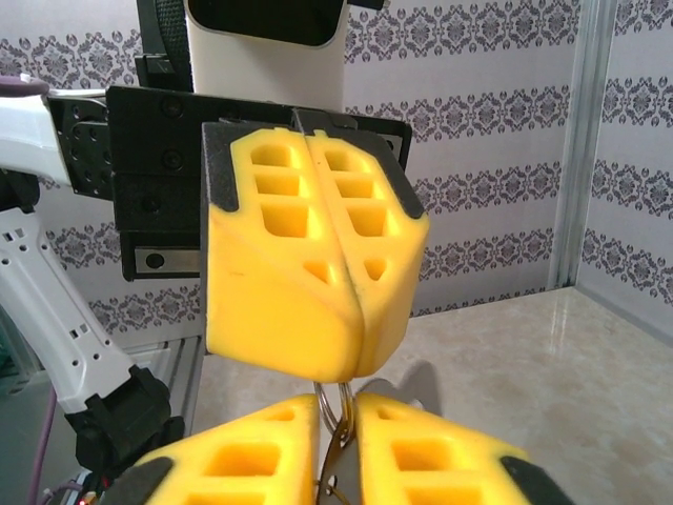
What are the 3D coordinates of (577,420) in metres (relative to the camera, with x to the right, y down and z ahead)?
(0.298, 0.202, 0.507)

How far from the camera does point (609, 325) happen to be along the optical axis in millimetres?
678

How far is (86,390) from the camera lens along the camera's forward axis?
38.9 cm

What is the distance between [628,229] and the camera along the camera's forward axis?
71.0 centimetres

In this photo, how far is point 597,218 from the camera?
0.77 metres

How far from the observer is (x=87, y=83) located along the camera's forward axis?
1.933 ft

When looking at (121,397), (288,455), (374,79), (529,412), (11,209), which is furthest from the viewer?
(374,79)

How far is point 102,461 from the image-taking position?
0.40m

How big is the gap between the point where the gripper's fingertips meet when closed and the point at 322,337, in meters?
0.03

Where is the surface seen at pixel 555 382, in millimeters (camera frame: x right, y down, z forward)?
(304, 174, 570)

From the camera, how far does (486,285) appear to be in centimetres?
85.3

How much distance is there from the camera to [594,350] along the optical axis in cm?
62.3

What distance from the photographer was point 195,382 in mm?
644

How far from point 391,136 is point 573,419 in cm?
50.9

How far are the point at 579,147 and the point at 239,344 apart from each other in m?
0.85

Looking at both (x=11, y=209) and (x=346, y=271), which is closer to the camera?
(x=346, y=271)

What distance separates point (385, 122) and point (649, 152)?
2.289 feet

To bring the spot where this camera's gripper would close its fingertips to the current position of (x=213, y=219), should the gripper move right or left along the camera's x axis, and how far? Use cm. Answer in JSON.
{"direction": "left", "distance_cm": 2.5}

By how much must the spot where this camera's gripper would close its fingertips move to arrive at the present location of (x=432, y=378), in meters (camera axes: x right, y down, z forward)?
(0.138, 0.140, 0.505)

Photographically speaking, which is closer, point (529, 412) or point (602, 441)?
point (602, 441)

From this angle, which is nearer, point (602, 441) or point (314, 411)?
point (314, 411)

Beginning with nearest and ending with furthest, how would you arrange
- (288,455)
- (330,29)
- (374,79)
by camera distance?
(288,455) < (330,29) < (374,79)

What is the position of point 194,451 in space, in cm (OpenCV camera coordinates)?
(-2.3, 3.1, 6.6)

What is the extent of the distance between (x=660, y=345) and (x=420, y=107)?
0.53m

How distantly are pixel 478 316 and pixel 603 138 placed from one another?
387 millimetres

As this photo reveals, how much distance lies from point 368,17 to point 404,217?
641 mm

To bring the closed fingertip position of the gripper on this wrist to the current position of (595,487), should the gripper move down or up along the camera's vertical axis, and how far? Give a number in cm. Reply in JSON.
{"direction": "down", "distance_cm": 20.4}
